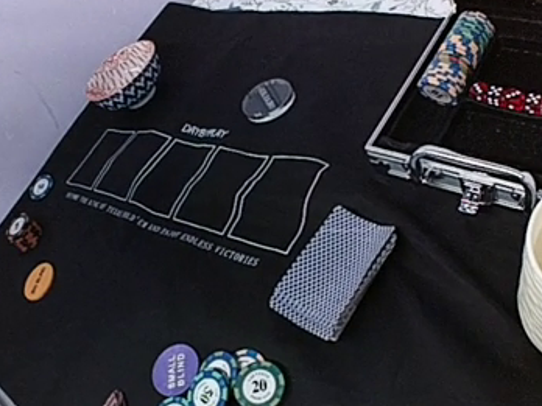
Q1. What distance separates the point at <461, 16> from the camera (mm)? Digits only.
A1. 479

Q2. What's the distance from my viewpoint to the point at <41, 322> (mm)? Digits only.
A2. 534

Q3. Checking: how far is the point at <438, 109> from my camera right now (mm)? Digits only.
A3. 465

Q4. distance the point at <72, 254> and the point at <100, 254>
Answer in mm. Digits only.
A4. 48

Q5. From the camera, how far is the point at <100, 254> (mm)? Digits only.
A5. 555

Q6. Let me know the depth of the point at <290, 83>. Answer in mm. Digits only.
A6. 589

